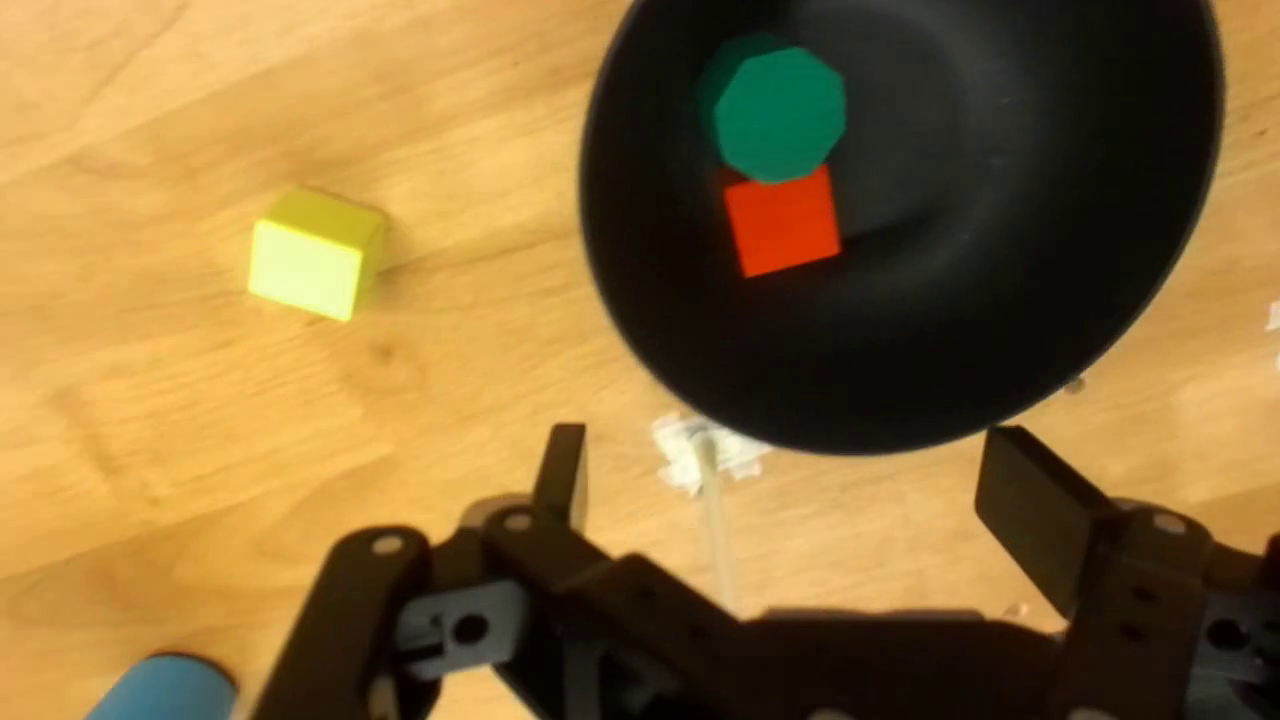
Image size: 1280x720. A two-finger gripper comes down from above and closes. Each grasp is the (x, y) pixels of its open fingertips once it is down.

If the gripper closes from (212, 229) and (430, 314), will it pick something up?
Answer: Yes

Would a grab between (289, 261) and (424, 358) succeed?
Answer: No

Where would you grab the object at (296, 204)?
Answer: [[248, 219], [408, 269]]

